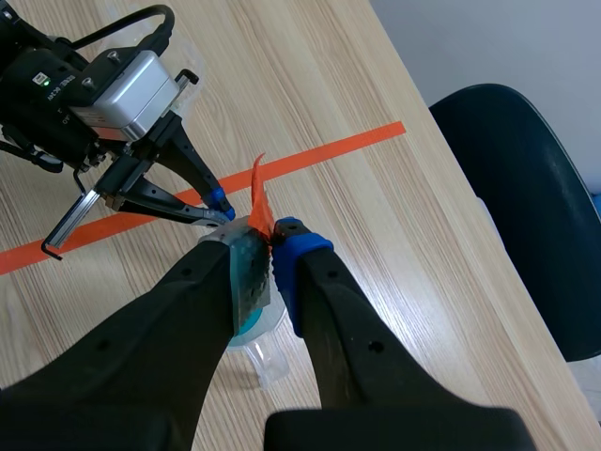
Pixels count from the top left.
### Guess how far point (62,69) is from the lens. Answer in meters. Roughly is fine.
The camera is 0.23 m from point (62,69).

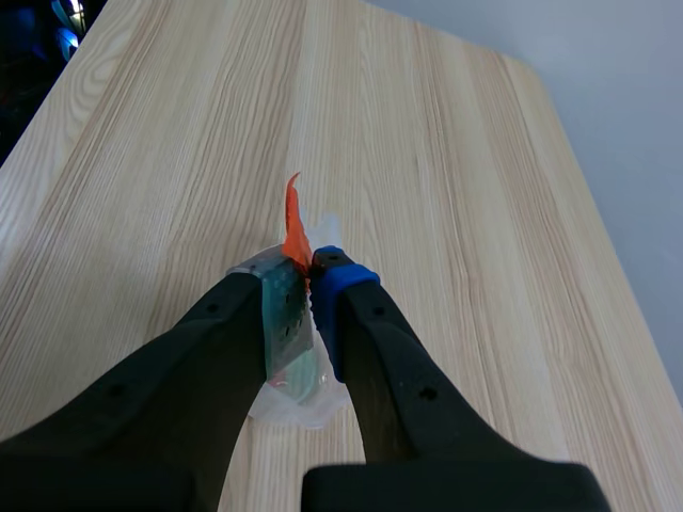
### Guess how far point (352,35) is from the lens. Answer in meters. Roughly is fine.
The camera is 0.56 m from point (352,35).

